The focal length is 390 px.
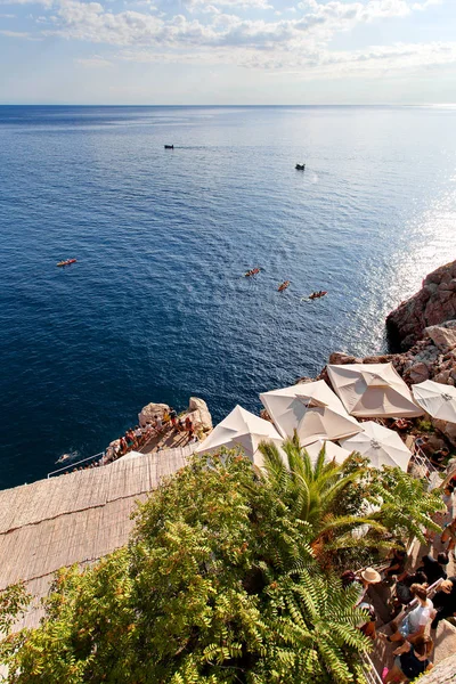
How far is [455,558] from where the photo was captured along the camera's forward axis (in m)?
11.1

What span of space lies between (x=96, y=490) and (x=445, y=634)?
12.3m

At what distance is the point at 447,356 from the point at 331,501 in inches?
836

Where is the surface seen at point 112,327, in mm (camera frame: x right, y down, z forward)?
(-12263, -1510, 41031)

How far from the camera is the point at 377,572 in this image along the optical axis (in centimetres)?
985

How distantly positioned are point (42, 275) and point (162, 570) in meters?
50.7

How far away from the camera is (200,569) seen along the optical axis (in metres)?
7.85

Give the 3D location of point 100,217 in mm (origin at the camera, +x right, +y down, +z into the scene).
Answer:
(-23721, -23295, 72250)

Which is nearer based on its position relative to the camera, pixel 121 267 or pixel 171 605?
pixel 171 605

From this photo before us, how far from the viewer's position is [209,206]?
260 feet

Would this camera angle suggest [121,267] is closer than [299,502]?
No

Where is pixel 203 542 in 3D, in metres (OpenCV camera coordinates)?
(-0.48, 3.95, 7.65)

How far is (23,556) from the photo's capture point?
13.3 m

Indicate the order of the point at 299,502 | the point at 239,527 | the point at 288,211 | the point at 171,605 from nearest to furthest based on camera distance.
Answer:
the point at 171,605
the point at 239,527
the point at 299,502
the point at 288,211

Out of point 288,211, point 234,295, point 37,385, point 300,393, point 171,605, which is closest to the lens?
point 171,605

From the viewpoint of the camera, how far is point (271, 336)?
133 feet

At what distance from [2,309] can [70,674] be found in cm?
4380

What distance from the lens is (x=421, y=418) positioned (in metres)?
23.0

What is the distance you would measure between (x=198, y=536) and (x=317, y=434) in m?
12.0

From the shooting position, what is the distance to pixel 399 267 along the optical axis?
2154 inches

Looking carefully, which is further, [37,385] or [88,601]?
[37,385]

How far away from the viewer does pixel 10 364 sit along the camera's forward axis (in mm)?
35219

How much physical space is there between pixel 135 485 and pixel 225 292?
34.8 m
